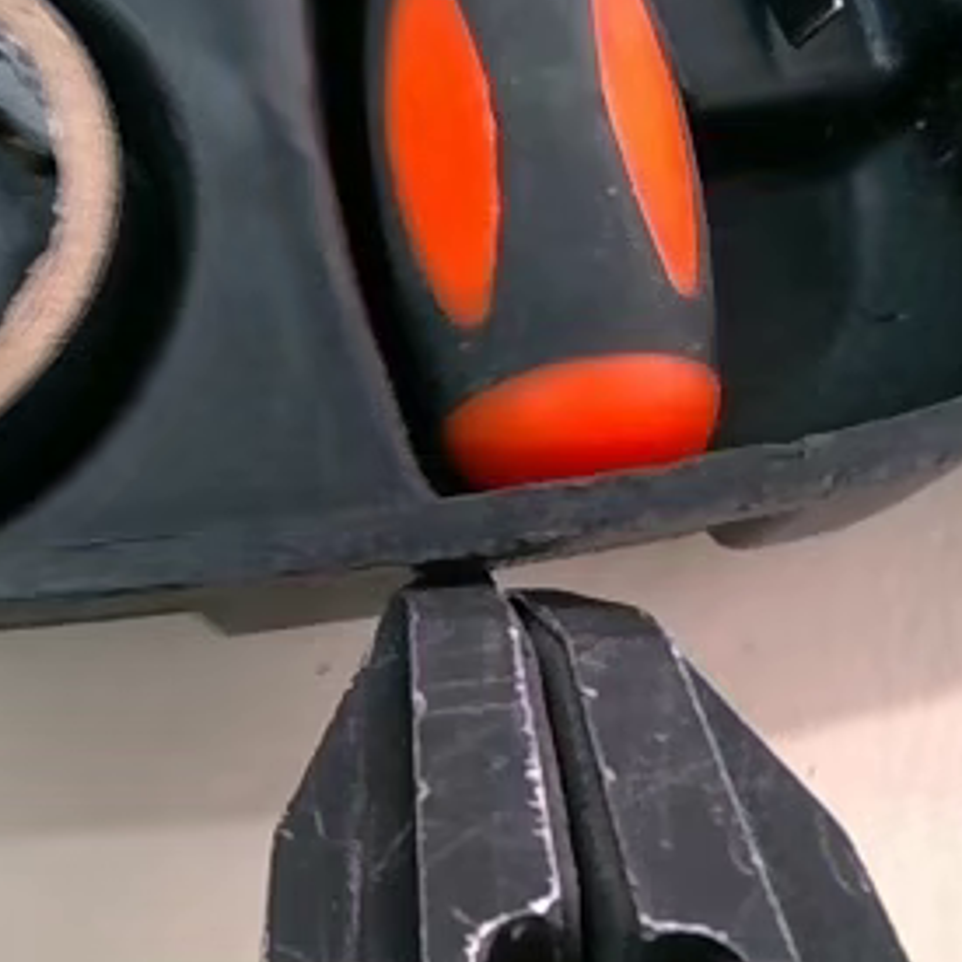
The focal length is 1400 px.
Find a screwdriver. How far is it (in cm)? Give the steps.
Position in the image: (533, 134)
Edges: (372, 126), (674, 83)
Apparent span = sqrt((674 - 372)^2 + (126 - 83)^2) = 305 px
Actual span: about 2.5 cm
Distance = focal length * actual span / apparent span = 1400 * 2.5 / 305 = 11.5 cm
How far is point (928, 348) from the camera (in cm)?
12.7
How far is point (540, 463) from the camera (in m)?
0.111
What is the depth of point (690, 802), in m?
0.070
